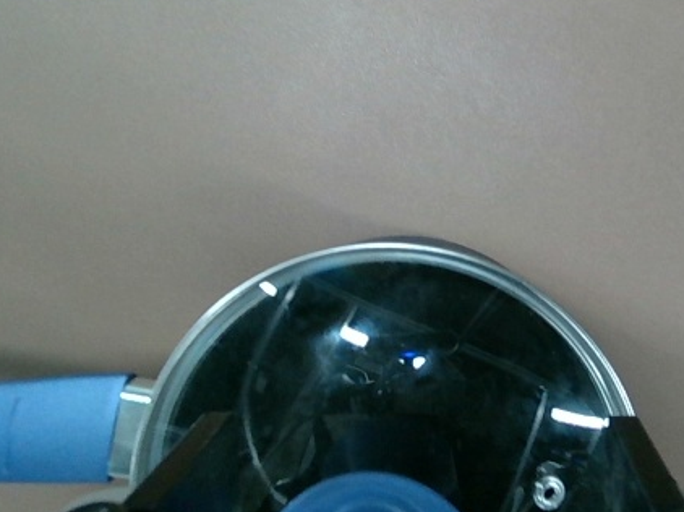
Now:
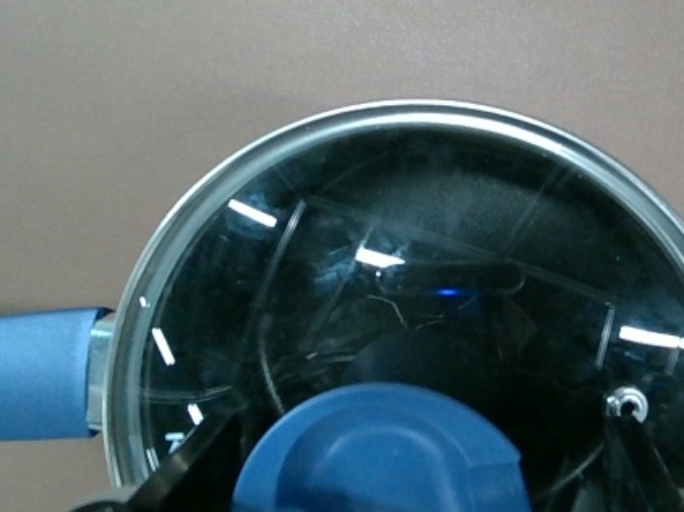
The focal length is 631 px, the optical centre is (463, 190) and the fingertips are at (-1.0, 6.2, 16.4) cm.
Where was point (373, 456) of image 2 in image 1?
out of view
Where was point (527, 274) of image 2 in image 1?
[475, 357]
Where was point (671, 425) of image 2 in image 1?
[585, 499]
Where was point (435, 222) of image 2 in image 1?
[405, 309]
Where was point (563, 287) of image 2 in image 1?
[503, 369]
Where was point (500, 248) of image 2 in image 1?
[456, 331]
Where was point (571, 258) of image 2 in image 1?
[510, 346]
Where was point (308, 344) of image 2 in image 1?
[300, 405]
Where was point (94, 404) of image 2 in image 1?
[119, 454]
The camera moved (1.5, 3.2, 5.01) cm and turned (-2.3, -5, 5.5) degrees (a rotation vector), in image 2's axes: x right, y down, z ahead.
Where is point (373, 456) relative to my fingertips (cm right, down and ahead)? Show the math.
Same point in image 1: out of view, so can't triangulate
Estimated depth ≈ 12.4 cm
Right of the camera = (x - centre x) · depth / focal length = (373 - 463) · 12.4 / 631 = -1.8 cm
Down from the camera = (y - centre y) · depth / focal length = (456 - 190) · 12.4 / 631 = 5.2 cm
From the fingertips = (right, down, depth) - fingertips = (-1.8, 5.2, 12.4) - (-1.0, 6.2, 16.4) = (-0.8, -1.0, -4.0) cm
Between the fingers? maybe
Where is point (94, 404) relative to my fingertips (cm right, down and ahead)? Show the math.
Same point in image 1: (119, 454)
Lens distortion: small
Without the rotation = (119, 454) rotated by (2.3, 5, -5.5) degrees = (216, 442)
Parallax in x = 216 - 94 = 122 px
Pixels from centre = 216 - 463 = -247 px
Depth = (focal length · move right - pixels from centre · move ahead) / parallax = (631 · 1.5 - (-247) · 5.01) / 122 = (946.5 - (-1237.47)) / 122 = 2183.97 / 122 = 17.9 cm
Right of the camera ≈ -10.6 cm
Down from the camera ≈ 6.2 cm
From the fingertips = (right, down, depth) - fingertips = (-10.6, 6.2, 17.9) - (-1.0, 6.2, 16.4) = (-9.6, 0.0, 1.5) cm
Between the fingers? no
